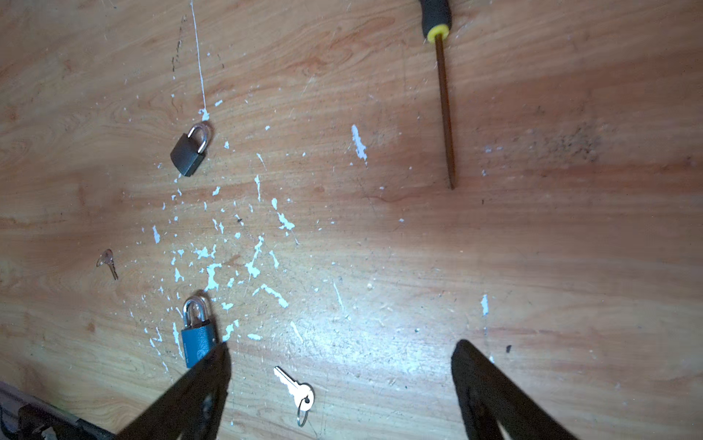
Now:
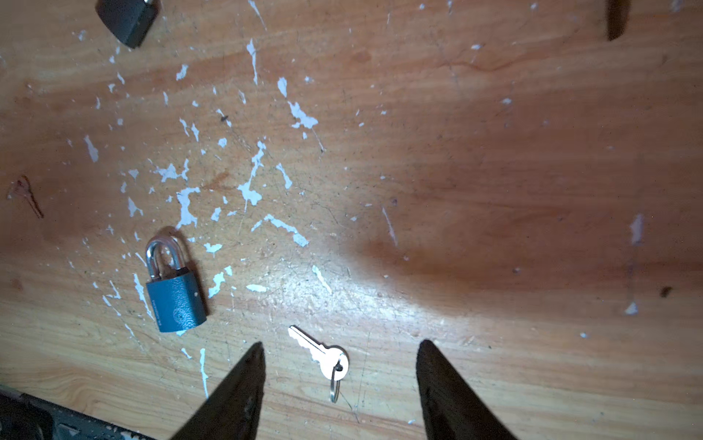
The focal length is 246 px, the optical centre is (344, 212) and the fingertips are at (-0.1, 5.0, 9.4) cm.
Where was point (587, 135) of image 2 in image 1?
[448, 243]
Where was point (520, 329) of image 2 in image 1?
[424, 373]
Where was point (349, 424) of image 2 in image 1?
out of view
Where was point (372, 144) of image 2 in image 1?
[326, 241]
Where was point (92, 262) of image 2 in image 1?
[146, 313]
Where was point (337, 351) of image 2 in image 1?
[306, 387]
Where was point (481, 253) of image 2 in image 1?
[395, 317]
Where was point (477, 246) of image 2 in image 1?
[392, 312]
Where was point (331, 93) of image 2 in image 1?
[302, 209]
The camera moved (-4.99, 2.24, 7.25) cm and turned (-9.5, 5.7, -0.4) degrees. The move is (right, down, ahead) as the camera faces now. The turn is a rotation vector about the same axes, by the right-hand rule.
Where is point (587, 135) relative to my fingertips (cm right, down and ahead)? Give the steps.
Same point in image 1: (448, 243)
Lens distortion: small
Corrected for the turn = (448, 243) rotated by (9.5, -5.7, 0.4) degrees = (420, 202)
Parallax in x = 420 - 587 = -167 px
Pixels from centre = 420 - 344 = 76 px
Depth = (focal length · move right - pixels from centre · move ahead) / parallax = (246 · (-4.99) - 76 · 7.25) / (-167) = (-1227.54 - 551) / (-167) = -1778.54 / (-167) = 10.6 cm
Right of the camera ≈ 10.5 cm
Down from the camera ≈ -3.2 cm
From the fingertips = (right, down, depth) - fingertips = (10.5, -3.2, 10.6) - (-0.1, 5.0, 9.4) = (10.6, -8.2, 1.2) cm
Would closing now pinch that exact spot? no
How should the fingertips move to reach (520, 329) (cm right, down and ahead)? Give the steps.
Same point in image 1: (424, 373)
Lens distortion: small
Corrected for the turn = (424, 373) rotated by (9.5, -5.7, 0.4) degrees = (391, 317)
Parallax in x = 391 - 520 = -129 px
Pixels from centre = 391 - 344 = 47 px
Depth = (focal length · move right - pixels from centre · move ahead) / parallax = (246 · (-4.99) - 47 · 7.25) / (-129) = (-1227.54 - 340.75) / (-129) = -1568.29 / (-129) = 12.2 cm
Right of the camera ≈ 8.8 cm
Down from the camera ≈ 5.4 cm
From the fingertips = (right, down, depth) - fingertips = (8.8, 5.4, 12.2) - (-0.1, 5.0, 9.4) = (8.9, 0.4, 2.8) cm
Would closing now pinch that exact spot? no
